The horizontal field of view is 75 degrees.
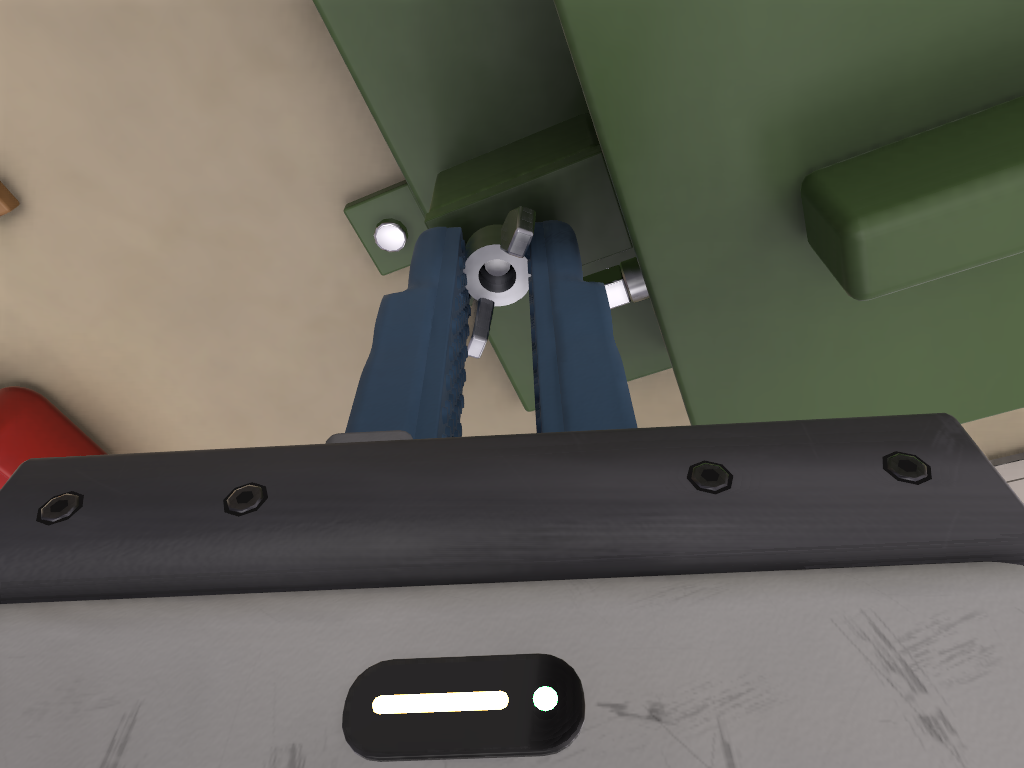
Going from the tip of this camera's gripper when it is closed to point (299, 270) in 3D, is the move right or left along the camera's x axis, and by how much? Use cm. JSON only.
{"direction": "left", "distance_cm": 6.4}

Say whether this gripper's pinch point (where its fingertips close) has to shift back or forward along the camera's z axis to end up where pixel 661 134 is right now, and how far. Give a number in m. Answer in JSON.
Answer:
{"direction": "back", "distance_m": 0.043}

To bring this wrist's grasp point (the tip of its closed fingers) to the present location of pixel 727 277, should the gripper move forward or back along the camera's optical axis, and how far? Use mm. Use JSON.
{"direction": "back", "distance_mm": 26}

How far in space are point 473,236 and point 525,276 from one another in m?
0.016

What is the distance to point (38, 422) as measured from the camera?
0.237 m

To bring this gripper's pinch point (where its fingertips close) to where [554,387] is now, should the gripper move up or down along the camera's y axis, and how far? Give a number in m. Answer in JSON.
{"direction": "down", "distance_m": 0.030}

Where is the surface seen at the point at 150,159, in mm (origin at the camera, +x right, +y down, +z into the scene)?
(-103, -64, 192)

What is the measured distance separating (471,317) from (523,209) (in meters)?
0.031

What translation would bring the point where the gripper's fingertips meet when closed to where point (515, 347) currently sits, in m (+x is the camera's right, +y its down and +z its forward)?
(0.005, 0.017, 0.062)

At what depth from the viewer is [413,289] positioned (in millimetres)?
132

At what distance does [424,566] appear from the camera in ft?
0.214

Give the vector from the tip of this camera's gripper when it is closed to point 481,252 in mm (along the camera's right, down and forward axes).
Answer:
(-3, 0, -11)

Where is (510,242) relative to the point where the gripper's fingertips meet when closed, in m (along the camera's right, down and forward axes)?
(0.003, 0.000, -0.023)

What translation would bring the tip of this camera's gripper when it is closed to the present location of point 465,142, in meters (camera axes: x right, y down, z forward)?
(-0.009, -0.036, 0.020)

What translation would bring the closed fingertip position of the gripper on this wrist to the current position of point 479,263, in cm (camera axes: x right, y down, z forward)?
(-0.4, 0.2, -1.0)

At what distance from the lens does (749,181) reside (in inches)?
4.85

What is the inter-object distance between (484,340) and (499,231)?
2.5 cm

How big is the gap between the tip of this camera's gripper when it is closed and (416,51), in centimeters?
5.8

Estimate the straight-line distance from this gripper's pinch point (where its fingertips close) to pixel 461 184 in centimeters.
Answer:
2.5

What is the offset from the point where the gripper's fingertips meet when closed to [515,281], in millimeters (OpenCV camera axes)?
(4, 6, -7)
